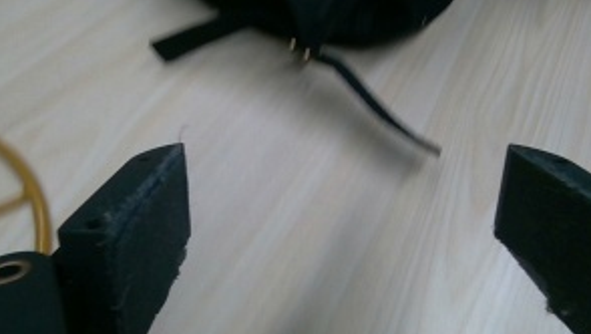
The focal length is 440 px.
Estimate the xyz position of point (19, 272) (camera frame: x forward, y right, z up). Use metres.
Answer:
(0.064, -0.040, -0.015)

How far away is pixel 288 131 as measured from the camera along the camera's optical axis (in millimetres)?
209

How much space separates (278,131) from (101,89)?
8.9 centimetres

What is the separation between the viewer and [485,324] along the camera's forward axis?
16.8 centimetres

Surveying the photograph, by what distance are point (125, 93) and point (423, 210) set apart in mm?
151

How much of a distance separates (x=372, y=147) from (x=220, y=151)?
7.2 centimetres

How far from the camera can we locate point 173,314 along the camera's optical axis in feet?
0.527

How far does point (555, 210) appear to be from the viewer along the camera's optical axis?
0.257 ft

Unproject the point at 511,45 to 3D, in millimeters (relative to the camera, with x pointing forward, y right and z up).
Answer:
(261, 133, 75)

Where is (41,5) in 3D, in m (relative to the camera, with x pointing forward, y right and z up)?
(0.242, -0.143, 0.091)

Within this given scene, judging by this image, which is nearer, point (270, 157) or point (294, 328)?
point (294, 328)

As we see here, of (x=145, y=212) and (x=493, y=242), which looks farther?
(x=493, y=242)

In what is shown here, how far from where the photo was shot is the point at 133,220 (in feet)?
0.232

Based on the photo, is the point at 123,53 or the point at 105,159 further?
the point at 123,53

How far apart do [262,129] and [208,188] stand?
4.0cm

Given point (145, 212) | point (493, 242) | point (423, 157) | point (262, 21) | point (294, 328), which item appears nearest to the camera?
point (145, 212)

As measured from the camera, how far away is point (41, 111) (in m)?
0.203

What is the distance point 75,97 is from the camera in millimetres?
209

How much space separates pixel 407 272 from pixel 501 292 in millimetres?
39

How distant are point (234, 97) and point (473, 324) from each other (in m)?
0.146

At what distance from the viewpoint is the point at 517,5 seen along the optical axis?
0.932 ft

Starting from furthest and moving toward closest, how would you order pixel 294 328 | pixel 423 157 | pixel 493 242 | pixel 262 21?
pixel 262 21, pixel 423 157, pixel 493 242, pixel 294 328

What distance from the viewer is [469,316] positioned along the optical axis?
0.169 meters
